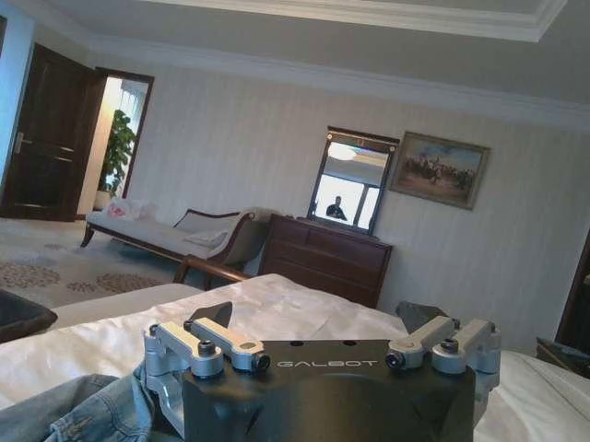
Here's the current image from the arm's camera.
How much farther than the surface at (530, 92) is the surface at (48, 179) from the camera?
It's 4.0 feet deeper.

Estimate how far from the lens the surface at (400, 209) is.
The camera is 12.1 feet from the surface at (400, 209).

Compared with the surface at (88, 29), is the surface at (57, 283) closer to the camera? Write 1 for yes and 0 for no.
1

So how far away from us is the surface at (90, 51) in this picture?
It's about 15.6 feet away.

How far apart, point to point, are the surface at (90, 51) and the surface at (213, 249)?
Straight line: 11.2 feet.

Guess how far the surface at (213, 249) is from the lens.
The camera is 11.5 feet from the surface at (213, 249).

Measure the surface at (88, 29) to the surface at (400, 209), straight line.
Best guess: 14.5 feet.

